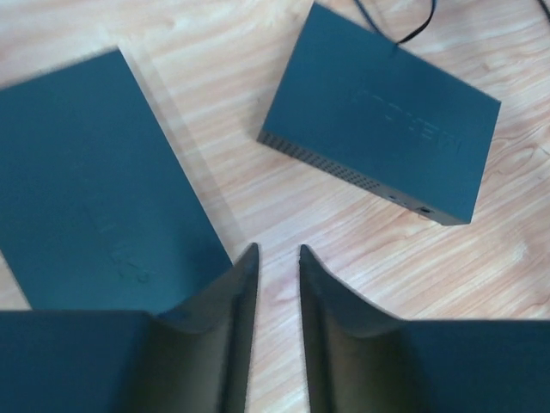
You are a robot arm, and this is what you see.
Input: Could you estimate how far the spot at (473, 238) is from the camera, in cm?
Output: roughly 26.0 cm
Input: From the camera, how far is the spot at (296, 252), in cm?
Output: roughly 22.6 cm
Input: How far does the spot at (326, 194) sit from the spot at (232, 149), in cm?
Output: roughly 7.1 cm
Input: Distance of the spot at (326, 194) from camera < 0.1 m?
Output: no
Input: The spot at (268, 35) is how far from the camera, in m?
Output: roughly 0.238 m
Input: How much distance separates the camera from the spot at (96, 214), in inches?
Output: roughly 7.0 in
